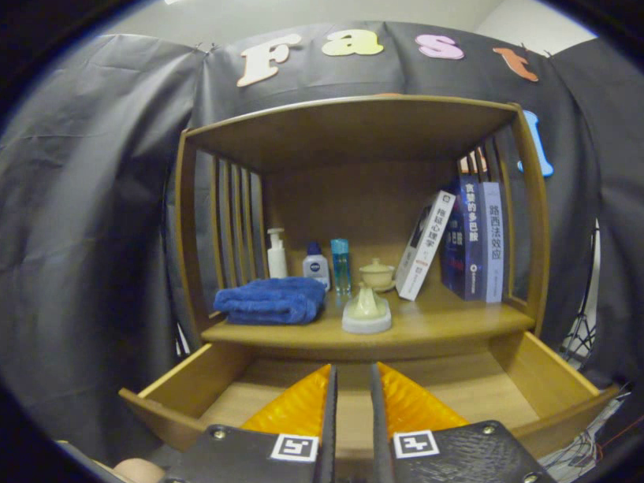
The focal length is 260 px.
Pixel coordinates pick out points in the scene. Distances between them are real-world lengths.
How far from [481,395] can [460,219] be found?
356mm

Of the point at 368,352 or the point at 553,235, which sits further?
the point at 553,235

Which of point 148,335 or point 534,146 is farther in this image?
point 148,335

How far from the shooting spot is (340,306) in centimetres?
49.1

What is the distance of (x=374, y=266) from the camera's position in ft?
1.848

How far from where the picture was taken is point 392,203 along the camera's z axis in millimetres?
648

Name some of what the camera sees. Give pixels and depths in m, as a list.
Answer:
- countertop (451, 320): 0.346 m

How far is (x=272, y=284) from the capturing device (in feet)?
1.570

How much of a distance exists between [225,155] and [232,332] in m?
0.409

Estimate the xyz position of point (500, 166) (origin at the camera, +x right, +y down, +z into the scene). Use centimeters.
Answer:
(31.1, -16.7, 36.7)

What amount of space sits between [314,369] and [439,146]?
1.962 ft

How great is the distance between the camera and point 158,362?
23.78 inches

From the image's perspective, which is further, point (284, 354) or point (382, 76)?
point (382, 76)

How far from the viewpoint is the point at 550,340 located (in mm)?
608

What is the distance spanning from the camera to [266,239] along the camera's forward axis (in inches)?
27.04

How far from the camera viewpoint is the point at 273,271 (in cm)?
61.9

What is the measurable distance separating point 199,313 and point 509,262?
540 millimetres

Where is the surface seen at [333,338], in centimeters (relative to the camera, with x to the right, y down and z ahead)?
(1.3, 15.4, 33.6)
